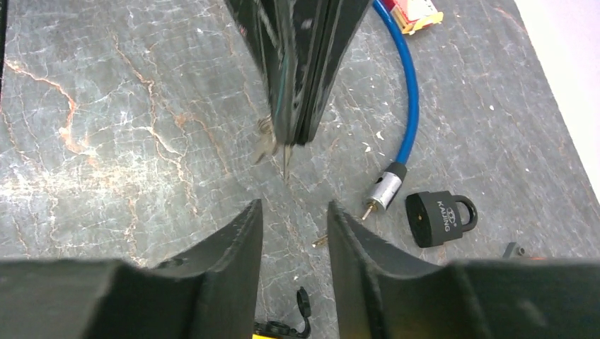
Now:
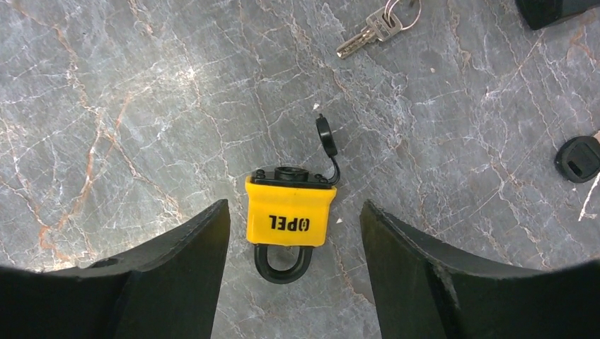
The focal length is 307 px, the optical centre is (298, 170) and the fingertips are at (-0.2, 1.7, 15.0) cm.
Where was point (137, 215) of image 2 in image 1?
out of view
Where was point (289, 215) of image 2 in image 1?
out of view
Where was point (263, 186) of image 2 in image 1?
[262, 336]
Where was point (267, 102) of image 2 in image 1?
[264, 270]
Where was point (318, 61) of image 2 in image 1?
[300, 247]
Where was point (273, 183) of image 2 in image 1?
[268, 335]
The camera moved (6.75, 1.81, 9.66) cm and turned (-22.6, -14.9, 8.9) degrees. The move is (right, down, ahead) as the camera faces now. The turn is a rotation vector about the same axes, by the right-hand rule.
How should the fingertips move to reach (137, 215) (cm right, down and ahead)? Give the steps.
Match in image 1: out of view, so can't triangulate
Depth by eye ≈ 18.7 cm
Right of the camera = (x - centre x) · depth / focal length = (137 - 298) · 18.7 / 307 = -9.8 cm
Down from the camera = (y - centre y) · depth / focal length = (215 - 170) · 18.7 / 307 = 2.7 cm
Offset = (right, down, depth) - fingertips = (-9.8, 2.7, 18.7) - (-0.2, 1.7, 15.0) = (-9.6, 1.0, 3.7) cm
If I closed now, would that point be between the fingertips? no
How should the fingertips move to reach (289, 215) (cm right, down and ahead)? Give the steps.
Match in image 1: out of view, so can't triangulate
Depth by eye ≈ 16.2 cm
Right of the camera = (x - centre x) · depth / focal length = (289 - 298) · 16.2 / 307 = -0.5 cm
Down from the camera = (y - centre y) · depth / focal length = (215 - 170) · 16.2 / 307 = 2.4 cm
Offset = (right, down, depth) - fingertips = (-0.5, 2.4, 16.2) - (-0.2, 1.7, 15.0) = (-0.3, 0.7, 1.2) cm
If I closed now, would that point be between the fingertips? maybe
